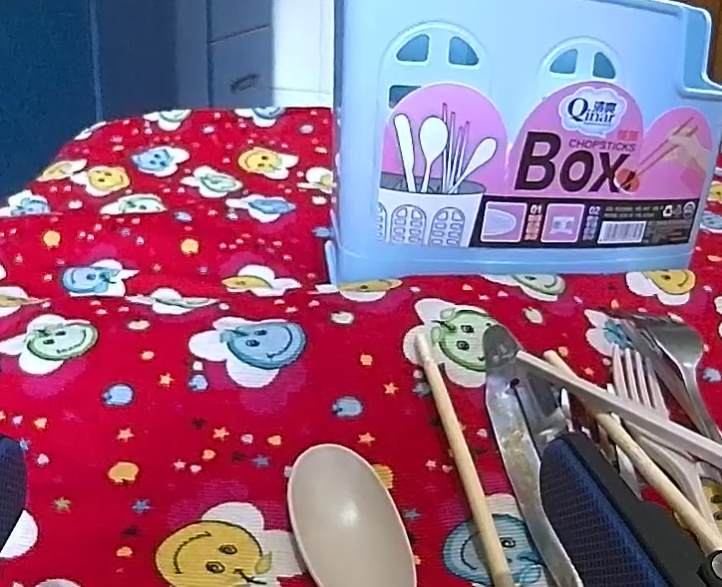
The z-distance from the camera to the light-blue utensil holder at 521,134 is 9.2 inches.
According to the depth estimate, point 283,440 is 7.3 inches from the camera.
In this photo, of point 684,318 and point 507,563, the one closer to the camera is point 507,563.
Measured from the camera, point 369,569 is 5.5 inches away.
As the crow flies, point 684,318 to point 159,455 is 8.7 inches.
